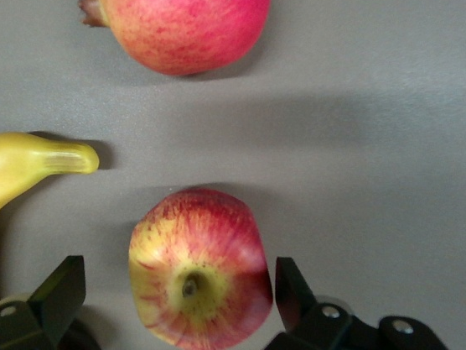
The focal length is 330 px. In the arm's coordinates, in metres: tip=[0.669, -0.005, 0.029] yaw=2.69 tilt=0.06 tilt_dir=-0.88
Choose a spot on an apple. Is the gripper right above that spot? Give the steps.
Apple: at (199, 280)
Where the gripper would land: (180, 275)
Offset right in the image ≈ 0.012 m
Offset up in the image ≈ 0.009 m
Image right, in the arm's axes = (cos(yaw), sin(yaw)) = (cos(2.69), sin(2.69)) = (-0.900, 0.436)
Image up, in the arm's axes = (-sin(yaw), cos(yaw)) = (-0.436, -0.900)
Move = offset right × image right + offset up × image up = 0.012 × (-0.900, 0.436) + 0.009 × (-0.436, -0.900) = (-0.015, -0.003) m
Target = tip + move = (0.669, -0.005) + (-0.015, -0.003) = (0.654, -0.008) m
Distance to move = √((-0.015)² + (-0.003)²) = 0.015 m
Lined up (within 0.02 m)? 0.015 < 0.02, so yes
